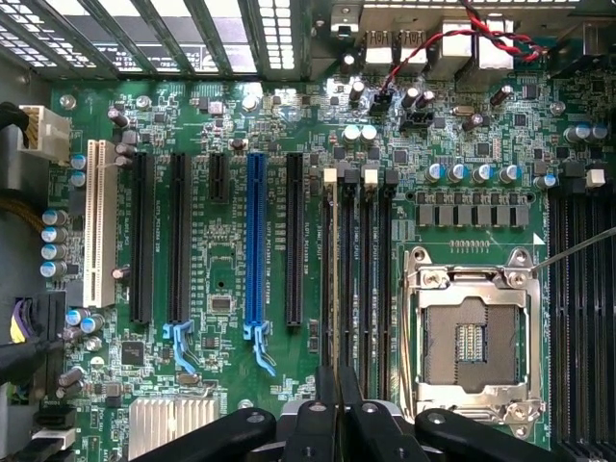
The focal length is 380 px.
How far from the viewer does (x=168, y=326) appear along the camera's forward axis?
0.628 ft

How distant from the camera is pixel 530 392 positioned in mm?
201

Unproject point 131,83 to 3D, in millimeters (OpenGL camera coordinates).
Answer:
(-98, 85, -209)

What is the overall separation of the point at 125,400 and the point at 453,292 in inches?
7.35

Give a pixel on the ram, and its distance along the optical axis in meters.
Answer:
(335, 288), 0.198 meters

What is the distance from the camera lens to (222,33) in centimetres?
16.4

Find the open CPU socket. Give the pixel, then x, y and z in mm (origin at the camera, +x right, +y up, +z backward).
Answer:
(472, 332), at (89, -52, -203)

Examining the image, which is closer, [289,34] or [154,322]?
[289,34]

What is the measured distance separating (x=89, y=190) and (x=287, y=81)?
120 mm

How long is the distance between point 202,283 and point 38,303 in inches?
3.15

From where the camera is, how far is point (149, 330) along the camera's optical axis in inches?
8.06

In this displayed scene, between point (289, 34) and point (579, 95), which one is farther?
point (579, 95)

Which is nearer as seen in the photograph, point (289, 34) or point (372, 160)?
point (289, 34)

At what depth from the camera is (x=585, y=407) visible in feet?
0.663

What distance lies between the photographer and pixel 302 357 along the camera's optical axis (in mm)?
205

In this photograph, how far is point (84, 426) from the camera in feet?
0.664

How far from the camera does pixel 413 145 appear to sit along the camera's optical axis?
0.209 metres

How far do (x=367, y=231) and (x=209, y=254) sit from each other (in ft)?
0.285

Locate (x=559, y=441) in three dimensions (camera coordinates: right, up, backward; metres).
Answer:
(0.136, -0.111, -0.201)
